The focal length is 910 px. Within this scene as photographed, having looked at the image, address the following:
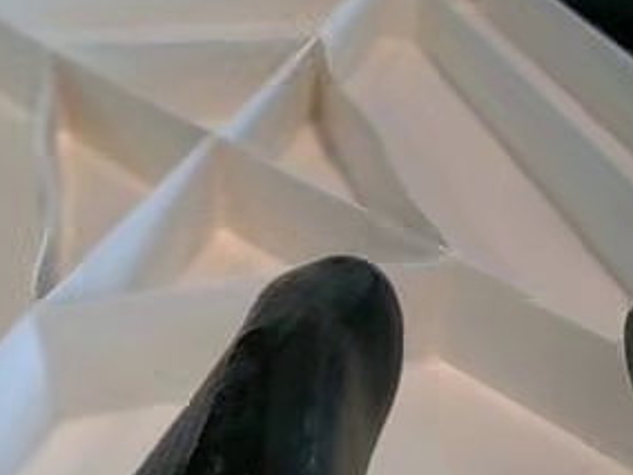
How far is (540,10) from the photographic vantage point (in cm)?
41.9

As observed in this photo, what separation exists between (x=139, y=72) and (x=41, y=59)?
3.5cm

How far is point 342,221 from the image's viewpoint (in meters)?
0.27

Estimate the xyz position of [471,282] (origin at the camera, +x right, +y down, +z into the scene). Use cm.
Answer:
(4.1, 1.2, 23.8)

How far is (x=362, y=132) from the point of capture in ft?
1.02

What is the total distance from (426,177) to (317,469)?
0.924 feet

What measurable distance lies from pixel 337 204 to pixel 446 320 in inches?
1.83

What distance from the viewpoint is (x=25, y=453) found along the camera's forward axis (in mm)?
224

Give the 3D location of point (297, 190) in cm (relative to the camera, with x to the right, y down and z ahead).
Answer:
(-0.5, -1.4, 27.4)

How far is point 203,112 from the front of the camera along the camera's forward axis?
345mm

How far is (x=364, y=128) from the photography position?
1.024 feet

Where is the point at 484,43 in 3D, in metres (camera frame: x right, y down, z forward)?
(0.073, -0.084, 0.390)

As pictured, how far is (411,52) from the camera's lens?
439 millimetres

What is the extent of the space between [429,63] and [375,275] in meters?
0.34

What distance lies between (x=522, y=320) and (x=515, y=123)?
5.70 inches

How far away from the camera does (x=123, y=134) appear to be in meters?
0.33

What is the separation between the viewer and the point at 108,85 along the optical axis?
1.070ft
